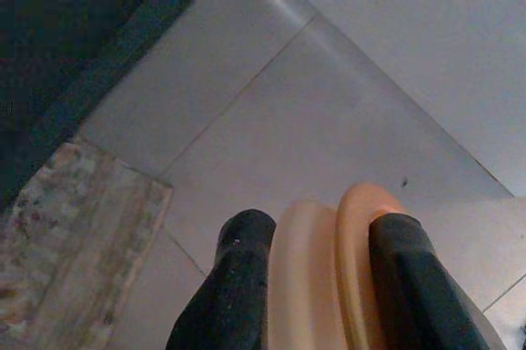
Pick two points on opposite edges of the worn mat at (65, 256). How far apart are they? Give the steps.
Actual span: about 41.6 cm
Endpoints: (29, 341), (110, 153)
Apparent span = sqrt((110 - 29)^2 + (341 - 153)^2) = 205 px
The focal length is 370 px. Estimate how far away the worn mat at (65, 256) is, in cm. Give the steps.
Depth = focal length * actual span / apparent span = 370 * 41.6 / 205 = 75.1 cm
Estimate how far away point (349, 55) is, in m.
0.656
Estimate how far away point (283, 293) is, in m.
0.069
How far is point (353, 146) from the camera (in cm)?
65.7
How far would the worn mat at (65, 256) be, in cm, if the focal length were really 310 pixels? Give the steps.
Depth = focal length * actual span / apparent span = 310 * 41.6 / 205 = 62.9 cm
